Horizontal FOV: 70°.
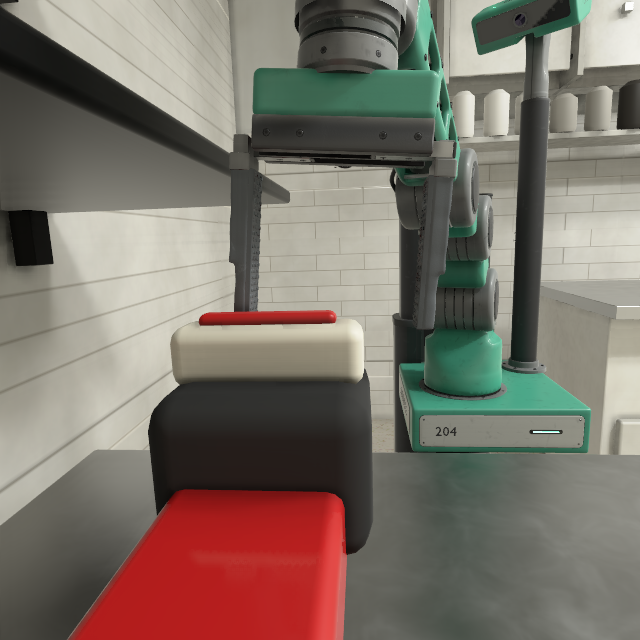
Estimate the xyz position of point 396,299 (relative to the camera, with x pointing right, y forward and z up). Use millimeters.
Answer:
(486, 2901, 130)

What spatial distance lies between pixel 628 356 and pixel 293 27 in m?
2.48

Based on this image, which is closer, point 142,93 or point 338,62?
point 338,62

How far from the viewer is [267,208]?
287.2cm

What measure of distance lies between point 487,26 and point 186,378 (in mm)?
900

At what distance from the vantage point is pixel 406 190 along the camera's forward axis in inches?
22.84

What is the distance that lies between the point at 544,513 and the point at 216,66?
2633 millimetres

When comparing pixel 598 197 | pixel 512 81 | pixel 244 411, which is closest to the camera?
pixel 244 411

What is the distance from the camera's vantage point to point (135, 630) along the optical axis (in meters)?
0.17

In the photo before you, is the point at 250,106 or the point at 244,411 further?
the point at 250,106

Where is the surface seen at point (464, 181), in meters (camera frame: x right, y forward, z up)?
(0.174, 0.549, 0.166)

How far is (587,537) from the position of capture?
0.48 meters

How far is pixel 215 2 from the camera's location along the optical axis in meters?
2.46

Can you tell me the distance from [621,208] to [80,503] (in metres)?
3.09

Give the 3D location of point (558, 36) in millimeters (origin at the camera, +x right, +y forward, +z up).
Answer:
(1179, 2259, 1401)

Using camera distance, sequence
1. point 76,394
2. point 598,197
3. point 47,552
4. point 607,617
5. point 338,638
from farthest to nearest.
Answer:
1. point 598,197
2. point 76,394
3. point 47,552
4. point 607,617
5. point 338,638

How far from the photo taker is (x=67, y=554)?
0.48m

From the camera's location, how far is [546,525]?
501mm

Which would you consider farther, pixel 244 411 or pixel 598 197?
pixel 598 197

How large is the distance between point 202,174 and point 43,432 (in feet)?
2.82

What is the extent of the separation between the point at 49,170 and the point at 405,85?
0.41m

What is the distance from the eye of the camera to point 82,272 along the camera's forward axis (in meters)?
1.25

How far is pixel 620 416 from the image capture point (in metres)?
1.81
